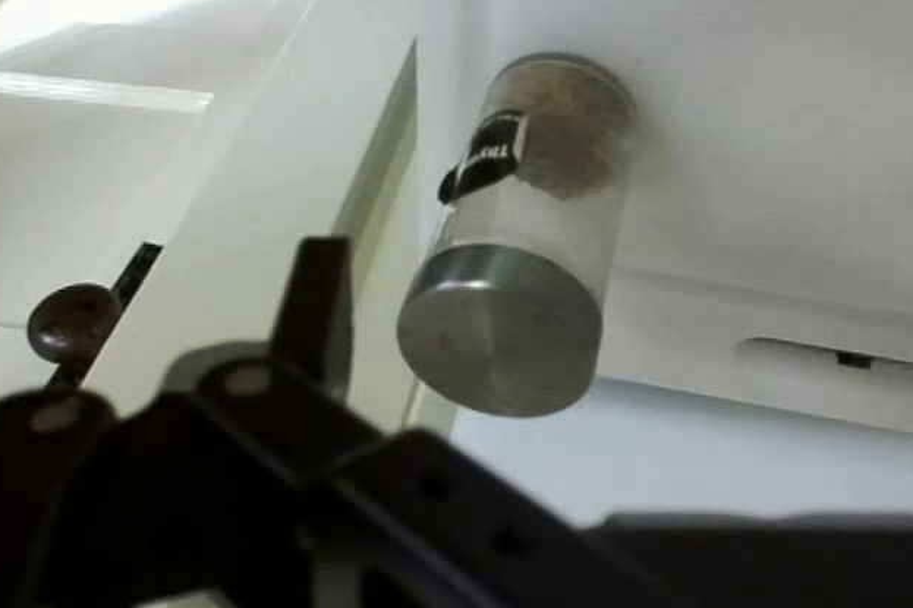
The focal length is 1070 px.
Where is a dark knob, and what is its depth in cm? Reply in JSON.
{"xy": [76, 314], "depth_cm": 65.5}
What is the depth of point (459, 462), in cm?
9.6
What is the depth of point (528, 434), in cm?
40.5
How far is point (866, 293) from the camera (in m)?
0.322
